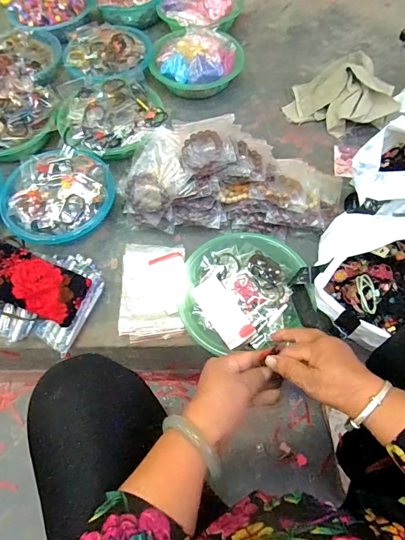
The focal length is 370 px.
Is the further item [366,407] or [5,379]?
[5,379]

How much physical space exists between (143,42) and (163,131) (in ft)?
1.256

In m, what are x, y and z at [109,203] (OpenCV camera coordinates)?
(-0.190, -0.136, 0.770)

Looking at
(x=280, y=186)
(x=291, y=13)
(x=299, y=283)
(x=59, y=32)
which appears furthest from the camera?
(x=291, y=13)

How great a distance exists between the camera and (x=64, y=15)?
1.055 metres

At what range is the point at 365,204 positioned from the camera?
0.755m

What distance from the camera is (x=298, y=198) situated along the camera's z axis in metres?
0.730

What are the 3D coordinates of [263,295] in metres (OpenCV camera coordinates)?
(0.105, 0.045, 0.646)

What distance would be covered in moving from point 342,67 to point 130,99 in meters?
0.514

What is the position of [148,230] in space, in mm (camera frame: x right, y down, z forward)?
(-113, -83, 790)

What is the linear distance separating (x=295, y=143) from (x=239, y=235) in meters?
0.356

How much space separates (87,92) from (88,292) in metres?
0.494

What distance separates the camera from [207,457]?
35.5 centimetres

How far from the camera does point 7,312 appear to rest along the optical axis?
65.3 cm

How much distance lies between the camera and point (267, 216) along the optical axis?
29.67 inches

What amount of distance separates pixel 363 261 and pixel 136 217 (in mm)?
457

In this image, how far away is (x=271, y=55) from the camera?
1.065m

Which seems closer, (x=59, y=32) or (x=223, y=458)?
(x=223, y=458)

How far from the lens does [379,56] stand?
1049 millimetres

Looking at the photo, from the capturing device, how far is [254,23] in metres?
1.152

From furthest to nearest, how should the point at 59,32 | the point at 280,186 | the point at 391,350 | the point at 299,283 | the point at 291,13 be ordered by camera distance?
the point at 291,13 > the point at 59,32 > the point at 280,186 > the point at 299,283 > the point at 391,350

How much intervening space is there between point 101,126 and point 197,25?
437 millimetres

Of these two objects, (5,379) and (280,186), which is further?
(5,379)
